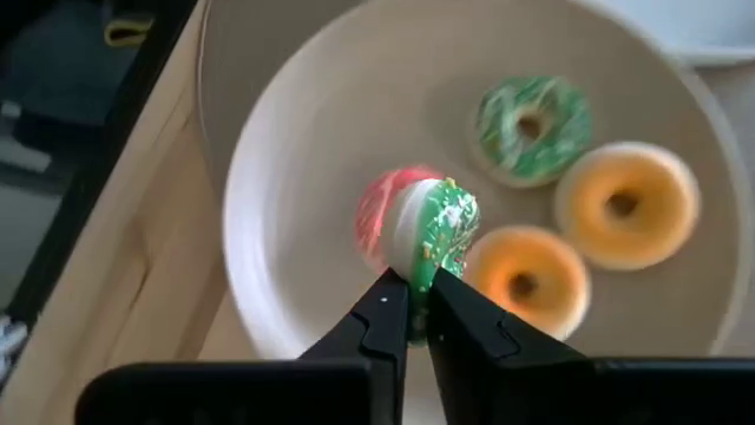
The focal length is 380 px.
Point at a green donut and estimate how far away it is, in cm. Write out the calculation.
Position in the image: (533, 113)
Endpoints: (477, 132), (590, 132)
Size in pixels = 590 - 477 = 113 px
Actual size: about 4.6 cm
Distance from the camera = focal length * actual size / size in pixels = 380 * 4.6 / 113 = 15.5 cm
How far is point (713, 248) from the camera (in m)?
0.13
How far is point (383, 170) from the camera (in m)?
0.18
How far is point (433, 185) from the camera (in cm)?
10.9
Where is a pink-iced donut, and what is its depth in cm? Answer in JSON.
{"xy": [396, 178], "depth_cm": 16.4}
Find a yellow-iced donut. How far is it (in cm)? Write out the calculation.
Position in the image: (628, 193)
Endpoints: (584, 253), (674, 153)
Size in pixels = sqrt((674 - 584)^2 + (253 - 153)^2) = 135 px
Actual size: about 4.9 cm
Distance from the camera = focal length * actual size / size in pixels = 380 * 4.9 / 135 = 13.8 cm
